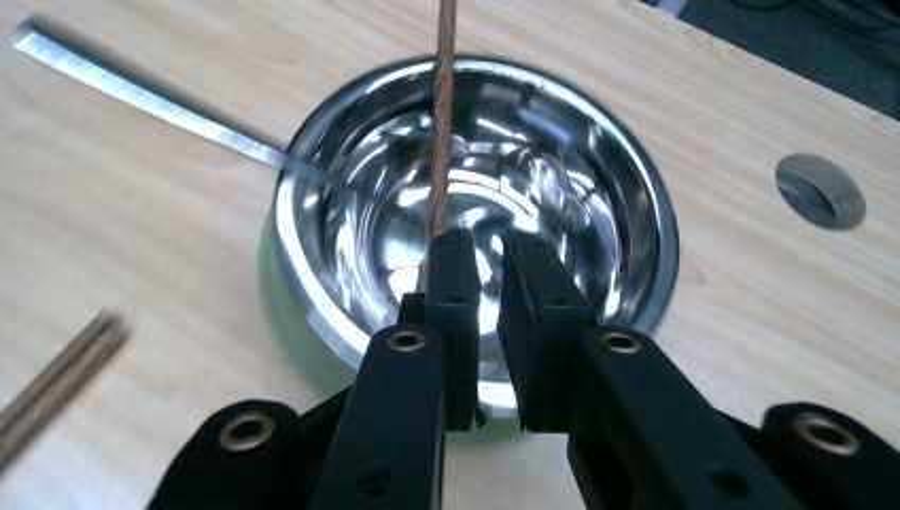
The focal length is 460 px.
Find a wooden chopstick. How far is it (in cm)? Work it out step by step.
Position in the image: (64, 377)
Opposite edges: (38, 374), (66, 400)
Size in pixels = √((66 − 38)² + (400 − 374)²) = 38 px
True size ≈ 1.3 cm
Distance from the camera = focal length × true size ÷ size in pixels = 460 × 1.3 ÷ 38 = 15.7 cm
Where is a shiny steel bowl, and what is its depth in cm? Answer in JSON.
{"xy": [555, 177], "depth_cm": 19.4}
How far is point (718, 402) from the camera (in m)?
0.189
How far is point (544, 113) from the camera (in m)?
0.189
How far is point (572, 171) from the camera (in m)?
0.190
